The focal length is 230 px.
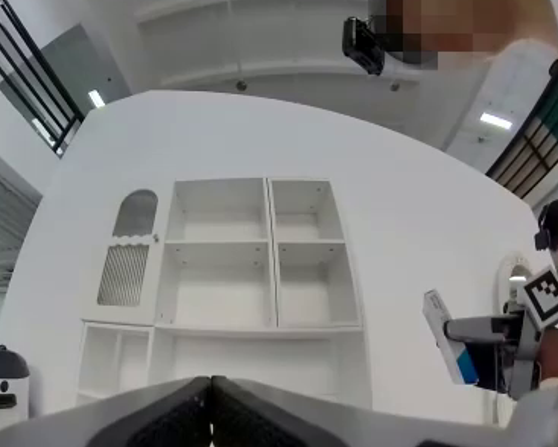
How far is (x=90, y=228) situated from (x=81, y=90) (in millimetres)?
4028

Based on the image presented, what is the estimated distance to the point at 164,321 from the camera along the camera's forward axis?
0.716 meters

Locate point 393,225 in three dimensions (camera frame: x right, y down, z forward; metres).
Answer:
(0.618, -0.001, 1.269)

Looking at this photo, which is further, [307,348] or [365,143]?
[365,143]

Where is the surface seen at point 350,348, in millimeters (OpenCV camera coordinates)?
(285, 445, 790)

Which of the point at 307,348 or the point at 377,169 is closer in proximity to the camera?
the point at 307,348

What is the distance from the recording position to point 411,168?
155.1 cm

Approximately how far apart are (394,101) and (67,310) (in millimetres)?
6841

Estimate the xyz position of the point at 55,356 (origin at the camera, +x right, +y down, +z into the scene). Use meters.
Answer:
(-1.143, 0.682, 0.694)

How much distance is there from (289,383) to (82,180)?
1.993 metres

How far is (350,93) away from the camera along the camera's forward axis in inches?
204.13

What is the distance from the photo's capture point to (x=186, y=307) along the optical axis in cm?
88.9

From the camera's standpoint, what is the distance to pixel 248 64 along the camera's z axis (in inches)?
177.85

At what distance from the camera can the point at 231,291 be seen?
37.79 inches

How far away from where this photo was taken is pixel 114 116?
1923mm

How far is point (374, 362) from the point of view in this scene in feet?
2.897

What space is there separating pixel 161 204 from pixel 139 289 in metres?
0.373

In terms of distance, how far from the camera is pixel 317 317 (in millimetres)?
959

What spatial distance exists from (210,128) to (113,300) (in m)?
1.459

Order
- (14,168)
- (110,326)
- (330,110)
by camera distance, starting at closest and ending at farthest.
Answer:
(110,326)
(14,168)
(330,110)

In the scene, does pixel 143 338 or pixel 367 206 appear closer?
pixel 143 338

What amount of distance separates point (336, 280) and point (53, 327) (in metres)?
1.501

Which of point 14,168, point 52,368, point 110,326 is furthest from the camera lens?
point 14,168
